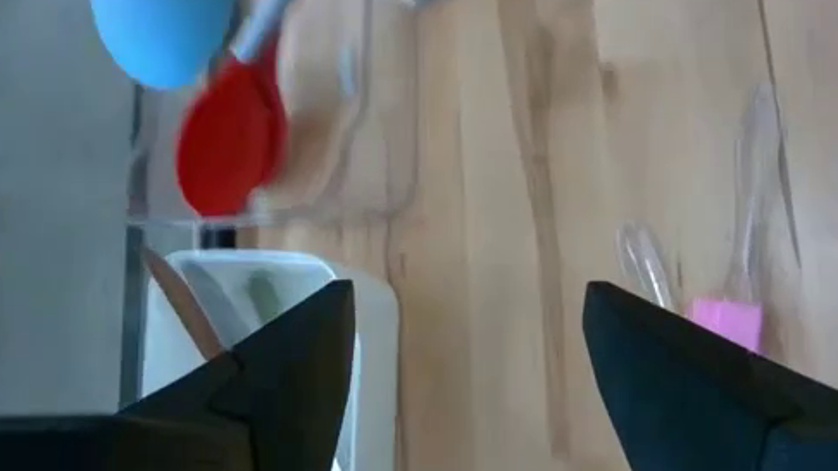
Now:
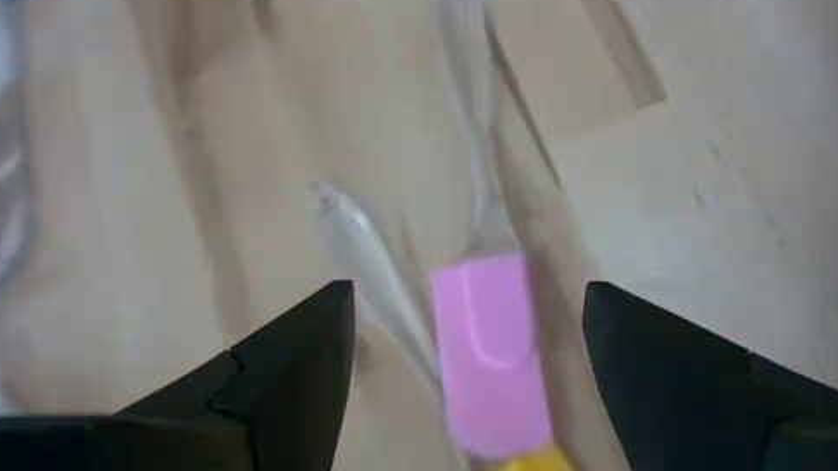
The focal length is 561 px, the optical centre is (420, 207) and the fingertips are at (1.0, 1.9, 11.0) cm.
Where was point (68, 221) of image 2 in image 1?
[441, 190]
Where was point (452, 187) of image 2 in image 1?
[722, 248]
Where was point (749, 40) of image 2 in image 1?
out of view
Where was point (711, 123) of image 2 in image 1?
out of view
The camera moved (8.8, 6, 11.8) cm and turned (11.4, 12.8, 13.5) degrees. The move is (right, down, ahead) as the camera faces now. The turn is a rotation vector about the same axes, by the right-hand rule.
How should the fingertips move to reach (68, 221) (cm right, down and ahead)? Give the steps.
In image 1: (441, 190)
Lens distortion: small
Corrected for the turn = (441, 190) rotated by (-11.4, -12.8, -13.5) degrees = (323, 313)
Shift in x = 323 - 68 = 255 px
Pixels from centre = 323 - 420 = -97 px
Depth = (focal length * move right - pixels from centre * move ahead) / shift = (561 * 8.8 - (-97) * 11.8) / 255 = (4936.8 - (-1144.6)) / 255 = 6081.4 / 255 = 23.8 cm
Right of the camera ≈ -15.1 cm
Down from the camera ≈ 0.6 cm
Offset = (right, down, depth) - fingertips = (-15.1, 0.6, 23.8) - (1.0, 1.9, 11.0) = (-16.1, -1.3, 12.8) cm
If I closed now, would that point be between the fingertips? no
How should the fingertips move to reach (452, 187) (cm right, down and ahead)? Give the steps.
In image 1: (722, 248)
Lens distortion: small
Corrected for the turn = (722, 248) rotated by (-11.4, -12.8, -13.5) degrees = (594, 300)
Shift in x = 594 - 452 = 142 px
Pixels from centre = 594 - 420 = 174 px
Depth = (focal length * move right - pixels from centre * move ahead) / shift = (561 * 8.8 - 174 * 11.8) / 142 = (4936.8 - 2053.2) / 142 = 2883.6 / 142 = 20.3 cm
Right of the camera = (x - centre x) * depth / focal length = (452 - 420) * 20.3 / 561 = 1.2 cm
Down from the camera = (y - centre y) * depth / focal length = (187 - 207) * 20.3 / 561 = -0.7 cm
Offset = (right, down, depth) - fingertips = (1.2, -0.7, 20.3) - (1.0, 1.9, 11.0) = (0.2, -2.6, 9.3) cm
If I closed now, would that point be between the fingertips? no
